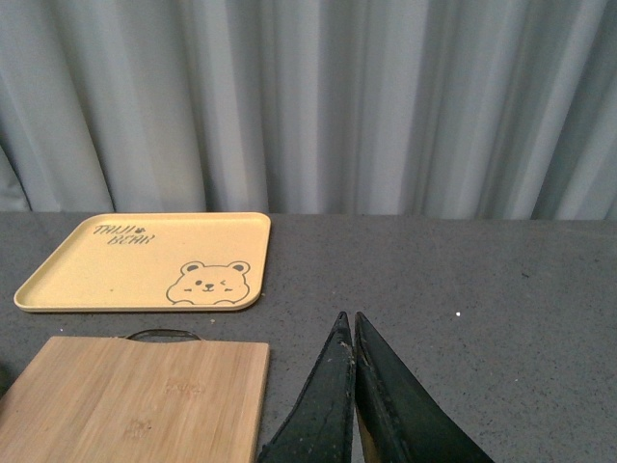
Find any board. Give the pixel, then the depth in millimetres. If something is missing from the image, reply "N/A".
<135, 392>, 352 millimetres

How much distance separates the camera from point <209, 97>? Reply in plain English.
Depth: 587 millimetres.

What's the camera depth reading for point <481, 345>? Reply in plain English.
I'd estimate 421 millimetres.

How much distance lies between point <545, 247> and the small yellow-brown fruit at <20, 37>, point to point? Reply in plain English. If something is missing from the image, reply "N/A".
N/A

